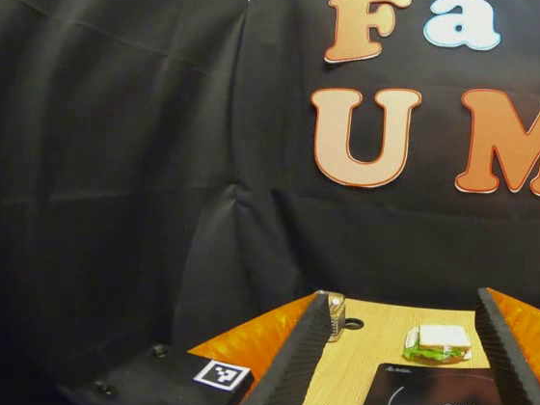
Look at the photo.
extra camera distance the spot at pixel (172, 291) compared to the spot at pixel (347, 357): 22.6 cm
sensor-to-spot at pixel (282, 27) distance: 91.2 cm
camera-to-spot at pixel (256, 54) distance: 93.3 cm
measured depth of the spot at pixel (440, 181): 71.3 cm
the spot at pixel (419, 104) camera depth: 70.4 cm
